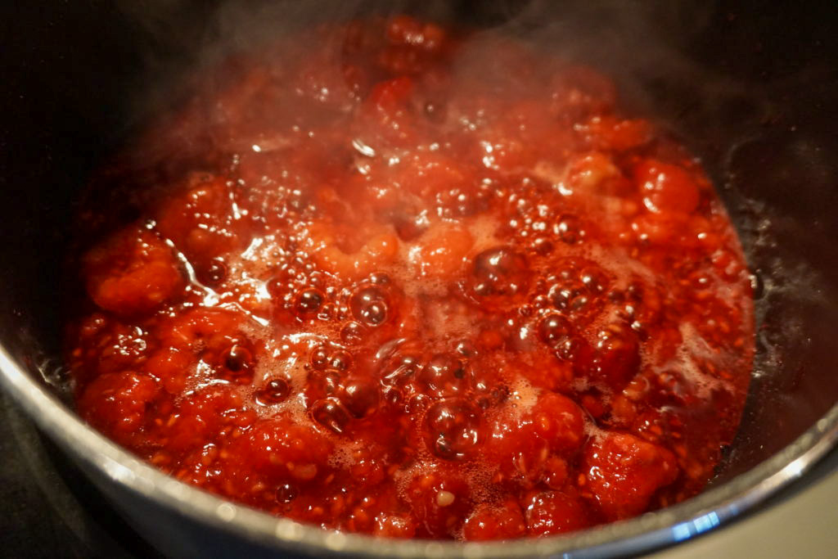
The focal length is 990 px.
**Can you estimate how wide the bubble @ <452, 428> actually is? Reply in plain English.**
Width-wise, the bubble @ <452, 428> comes in at 1.4 cm.

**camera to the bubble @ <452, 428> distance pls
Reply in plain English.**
The distance from the camera to the bubble @ <452, 428> is 22.6 cm.

